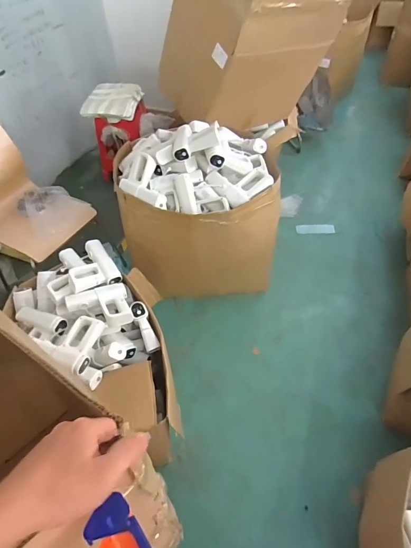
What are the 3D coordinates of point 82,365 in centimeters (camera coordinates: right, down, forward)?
(-38.1, 28.3, 104.3)

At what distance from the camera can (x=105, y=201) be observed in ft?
7.865

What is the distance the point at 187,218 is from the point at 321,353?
836 mm

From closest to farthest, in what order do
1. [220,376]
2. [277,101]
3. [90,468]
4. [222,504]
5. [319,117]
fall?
1. [90,468]
2. [222,504]
3. [220,376]
4. [277,101]
5. [319,117]

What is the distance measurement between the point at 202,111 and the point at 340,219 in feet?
3.325

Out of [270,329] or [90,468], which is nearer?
[90,468]

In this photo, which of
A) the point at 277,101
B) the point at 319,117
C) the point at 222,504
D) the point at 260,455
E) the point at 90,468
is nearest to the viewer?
the point at 90,468

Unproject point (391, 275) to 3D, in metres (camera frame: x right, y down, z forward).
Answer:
(1.062, 0.011, 1.918)

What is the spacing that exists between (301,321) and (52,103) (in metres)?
2.034

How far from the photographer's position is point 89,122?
7.791 feet

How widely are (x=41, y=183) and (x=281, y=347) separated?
184.6 centimetres

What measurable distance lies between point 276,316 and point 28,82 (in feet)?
6.451

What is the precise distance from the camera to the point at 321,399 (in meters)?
1.352

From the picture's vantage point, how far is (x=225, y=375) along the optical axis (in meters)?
1.445

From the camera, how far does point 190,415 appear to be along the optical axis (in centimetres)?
133.1

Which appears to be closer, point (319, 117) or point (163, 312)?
point (163, 312)

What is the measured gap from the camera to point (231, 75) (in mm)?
1479

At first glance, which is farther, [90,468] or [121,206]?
[121,206]

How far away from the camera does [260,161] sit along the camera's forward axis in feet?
4.394

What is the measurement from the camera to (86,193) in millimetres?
2388

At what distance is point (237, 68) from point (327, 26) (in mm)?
466

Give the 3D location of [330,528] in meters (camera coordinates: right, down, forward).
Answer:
(0.431, 0.873, 1.155)

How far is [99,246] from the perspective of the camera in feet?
4.324
